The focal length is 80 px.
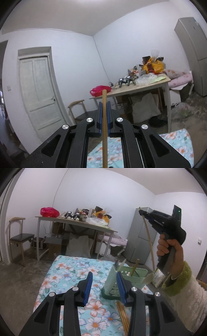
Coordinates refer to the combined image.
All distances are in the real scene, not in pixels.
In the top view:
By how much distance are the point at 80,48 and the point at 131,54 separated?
1.427 m

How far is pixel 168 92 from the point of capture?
0.643 metres

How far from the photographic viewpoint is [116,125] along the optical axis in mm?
70

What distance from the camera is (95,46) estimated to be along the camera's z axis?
2.589 metres

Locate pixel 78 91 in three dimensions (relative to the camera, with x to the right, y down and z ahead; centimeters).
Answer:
(-61.1, 14.5, 168.6)

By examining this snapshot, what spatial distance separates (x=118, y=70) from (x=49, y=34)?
2214mm

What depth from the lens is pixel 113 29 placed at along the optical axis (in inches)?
81.47

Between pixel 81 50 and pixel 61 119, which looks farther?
pixel 81 50

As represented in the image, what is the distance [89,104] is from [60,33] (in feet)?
6.820

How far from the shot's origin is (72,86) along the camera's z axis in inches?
63.55

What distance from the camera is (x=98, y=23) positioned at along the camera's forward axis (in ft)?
6.485

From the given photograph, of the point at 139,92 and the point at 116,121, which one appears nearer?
the point at 116,121

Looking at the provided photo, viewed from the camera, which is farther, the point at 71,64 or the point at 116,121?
the point at 71,64

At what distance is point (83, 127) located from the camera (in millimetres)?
63

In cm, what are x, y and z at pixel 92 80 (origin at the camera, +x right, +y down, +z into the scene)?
(-34.5, -12.9, 211.2)

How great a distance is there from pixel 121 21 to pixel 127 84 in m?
2.057

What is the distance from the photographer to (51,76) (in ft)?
4.757

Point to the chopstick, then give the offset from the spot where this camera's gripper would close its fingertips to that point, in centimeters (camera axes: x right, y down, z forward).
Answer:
(104,116), offset (-0.3, 0.5, -3.0)
